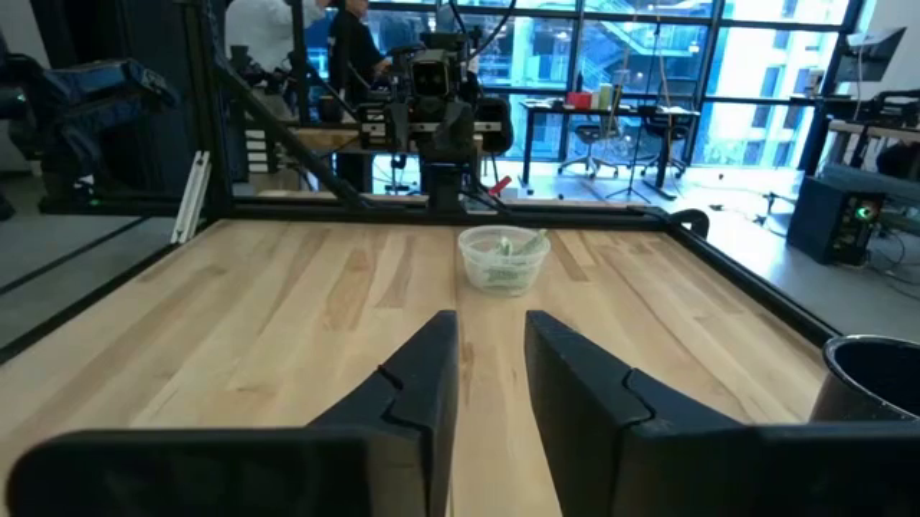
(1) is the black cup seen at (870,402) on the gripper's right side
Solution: Yes
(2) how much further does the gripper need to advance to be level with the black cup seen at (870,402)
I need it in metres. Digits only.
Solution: 0.106
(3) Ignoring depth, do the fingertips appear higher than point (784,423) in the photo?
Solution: Yes
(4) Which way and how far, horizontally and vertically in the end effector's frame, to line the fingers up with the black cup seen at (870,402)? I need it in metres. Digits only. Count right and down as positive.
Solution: (0.207, 0.102)
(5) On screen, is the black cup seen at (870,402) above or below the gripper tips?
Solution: Below
